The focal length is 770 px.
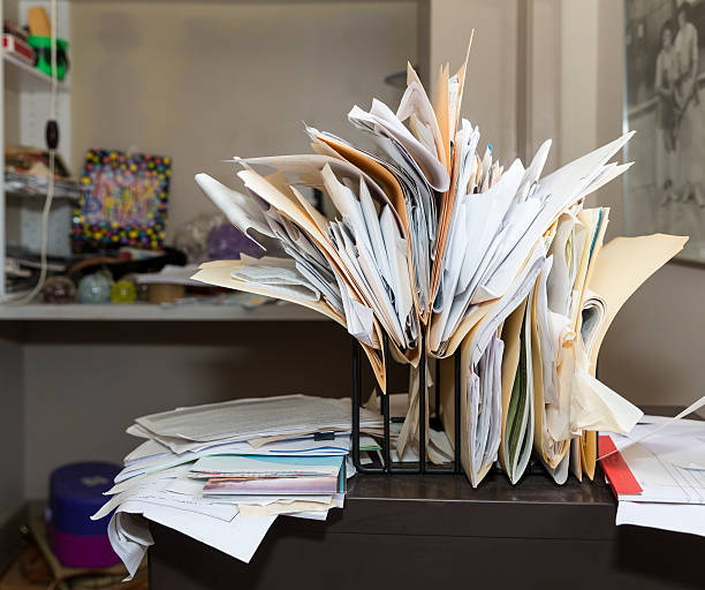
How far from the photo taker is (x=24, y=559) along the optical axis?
2217 millimetres

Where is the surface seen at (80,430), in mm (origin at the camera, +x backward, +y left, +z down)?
(-2477, 881, 438)

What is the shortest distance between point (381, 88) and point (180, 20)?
67 centimetres

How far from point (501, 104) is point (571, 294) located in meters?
1.15

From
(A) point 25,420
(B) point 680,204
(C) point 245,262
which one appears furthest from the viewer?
(A) point 25,420

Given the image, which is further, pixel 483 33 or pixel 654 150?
pixel 483 33

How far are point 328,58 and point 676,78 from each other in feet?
4.97

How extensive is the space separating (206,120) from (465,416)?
197cm

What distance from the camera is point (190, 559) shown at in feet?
2.05

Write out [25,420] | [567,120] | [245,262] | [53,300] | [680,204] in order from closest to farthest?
[245,262]
[680,204]
[567,120]
[53,300]
[25,420]

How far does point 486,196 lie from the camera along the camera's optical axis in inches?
24.9

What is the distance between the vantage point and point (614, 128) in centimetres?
143

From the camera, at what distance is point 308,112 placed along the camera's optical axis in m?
2.42

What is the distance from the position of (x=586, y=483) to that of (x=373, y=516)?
0.19 metres

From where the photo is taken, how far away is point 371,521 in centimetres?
61

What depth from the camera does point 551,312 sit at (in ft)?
2.03

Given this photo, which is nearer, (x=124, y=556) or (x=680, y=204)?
(x=124, y=556)

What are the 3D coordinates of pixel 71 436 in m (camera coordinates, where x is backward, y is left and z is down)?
(-2.48, 0.91, 0.46)

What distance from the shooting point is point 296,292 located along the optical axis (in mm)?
657

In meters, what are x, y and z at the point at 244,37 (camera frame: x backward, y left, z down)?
(-2.42, 0.34, -0.81)

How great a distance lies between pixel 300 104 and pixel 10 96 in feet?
2.84

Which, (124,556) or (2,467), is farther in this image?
(2,467)

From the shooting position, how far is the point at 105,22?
2422 mm
